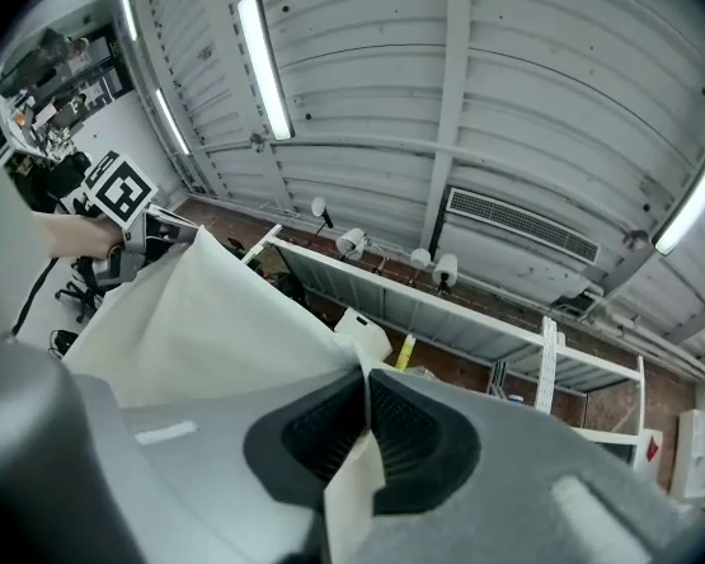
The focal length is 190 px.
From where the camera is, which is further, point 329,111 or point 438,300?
point 329,111

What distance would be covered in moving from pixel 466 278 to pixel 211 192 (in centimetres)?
492.7

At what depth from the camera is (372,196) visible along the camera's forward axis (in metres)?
1.859

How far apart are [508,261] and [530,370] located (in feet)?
2.824

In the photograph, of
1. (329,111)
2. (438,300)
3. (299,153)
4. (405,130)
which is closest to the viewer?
(438,300)

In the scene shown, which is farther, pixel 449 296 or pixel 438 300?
pixel 449 296

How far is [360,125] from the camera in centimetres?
130.4

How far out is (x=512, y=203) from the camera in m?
1.143

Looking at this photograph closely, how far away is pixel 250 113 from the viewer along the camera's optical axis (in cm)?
152.2

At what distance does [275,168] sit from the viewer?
2.139 meters

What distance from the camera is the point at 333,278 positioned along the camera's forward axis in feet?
4.526

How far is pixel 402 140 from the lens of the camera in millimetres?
1057

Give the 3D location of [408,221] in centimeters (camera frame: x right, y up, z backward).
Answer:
(57.4, 62.8, -187.4)

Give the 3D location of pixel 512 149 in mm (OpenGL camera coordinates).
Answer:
(1056, 892, -865)

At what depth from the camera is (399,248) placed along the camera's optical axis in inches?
70.59

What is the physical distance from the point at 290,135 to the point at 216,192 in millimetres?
3127

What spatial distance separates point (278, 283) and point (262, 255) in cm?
118.4

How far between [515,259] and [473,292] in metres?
0.522

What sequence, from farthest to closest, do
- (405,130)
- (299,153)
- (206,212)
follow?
(206,212), (299,153), (405,130)

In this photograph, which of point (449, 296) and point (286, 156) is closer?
point (449, 296)

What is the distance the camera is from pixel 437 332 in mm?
1241

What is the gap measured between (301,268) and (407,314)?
0.902 m

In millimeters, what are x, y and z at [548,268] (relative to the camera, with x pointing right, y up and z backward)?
(1477, 91, -1037)
